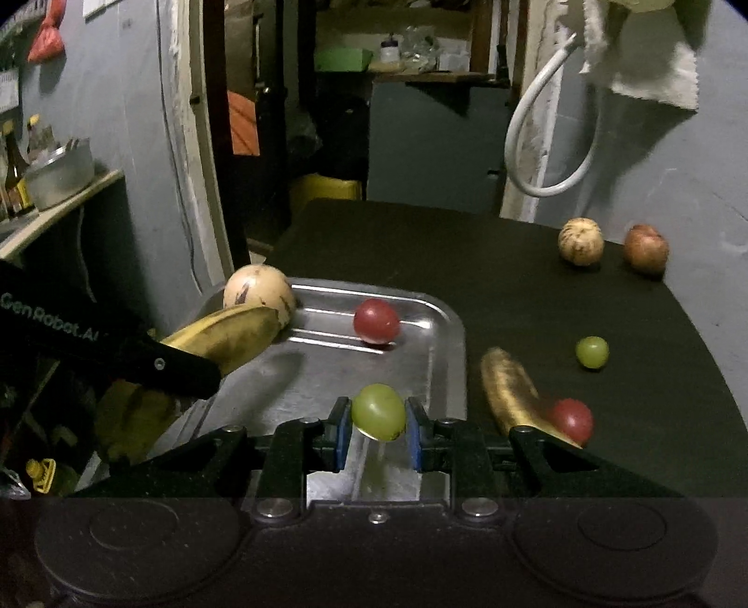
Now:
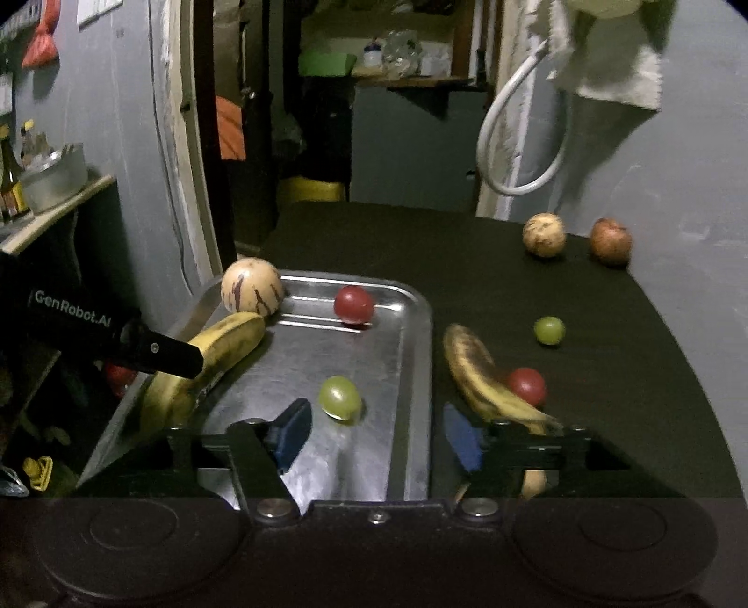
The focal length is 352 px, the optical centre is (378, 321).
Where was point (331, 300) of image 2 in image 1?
[349, 315]
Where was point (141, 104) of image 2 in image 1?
[149, 97]
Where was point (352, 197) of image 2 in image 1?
[369, 196]
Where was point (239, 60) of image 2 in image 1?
[253, 54]
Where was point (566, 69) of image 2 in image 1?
[599, 63]
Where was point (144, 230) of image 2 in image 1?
[152, 227]
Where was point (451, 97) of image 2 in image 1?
[472, 93]
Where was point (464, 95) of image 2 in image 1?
[486, 91]
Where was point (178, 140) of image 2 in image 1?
[187, 134]
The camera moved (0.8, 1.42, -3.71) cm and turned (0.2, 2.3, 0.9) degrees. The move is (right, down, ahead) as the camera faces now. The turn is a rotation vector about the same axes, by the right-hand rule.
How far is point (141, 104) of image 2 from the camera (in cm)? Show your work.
Same point in image 1: (149, 97)
Lens distortion: too large to triangulate
Estimated depth ≈ 55.6 cm
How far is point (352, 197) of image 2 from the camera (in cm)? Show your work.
Same point in image 1: (369, 196)
Lens distortion: small
Without the rotation = (369, 196) rotated by (-0.2, -2.3, -0.9) degrees = (353, 197)
Parallax in x = 353 - 352 = 1 px, too small to triangulate
Estimated depth ≈ 110.6 cm
